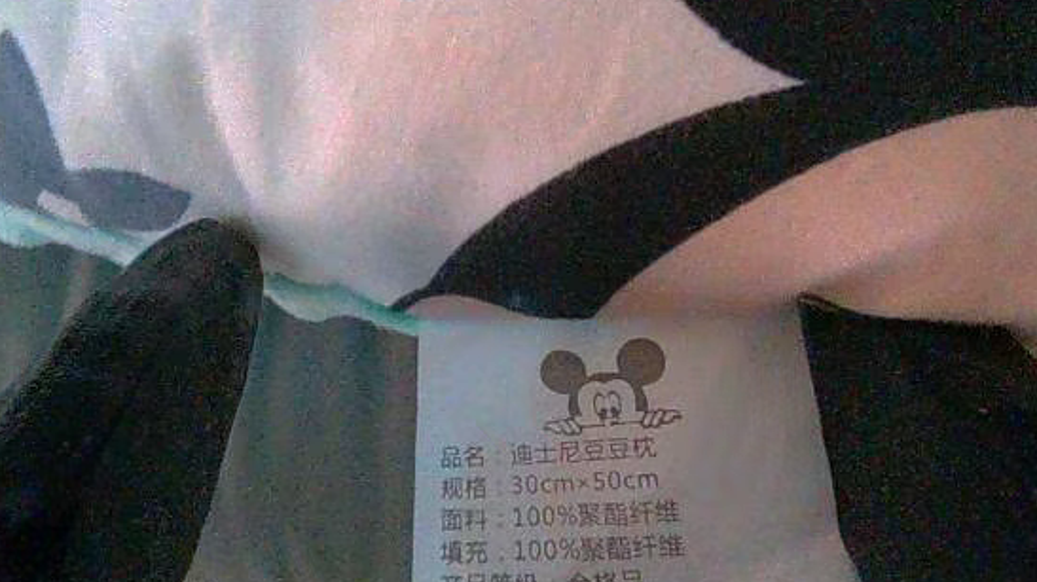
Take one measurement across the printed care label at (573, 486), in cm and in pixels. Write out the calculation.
True span ≈ 5.2 cm
Edges: (414, 486), (831, 486)
Span in pixels = 831 - 414 = 417 px
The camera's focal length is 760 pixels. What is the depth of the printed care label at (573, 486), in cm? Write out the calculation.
Depth = focal length × true span / span in pixels = 760 × 5.2 / 417 = 9.5 cm
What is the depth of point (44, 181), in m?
0.102
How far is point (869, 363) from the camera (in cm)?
8.3
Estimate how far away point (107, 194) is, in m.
0.102
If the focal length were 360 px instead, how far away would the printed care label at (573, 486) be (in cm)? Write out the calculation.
Depth = focal length × true span / span in pixels = 360 × 5.2 / 417 = 4.5 cm
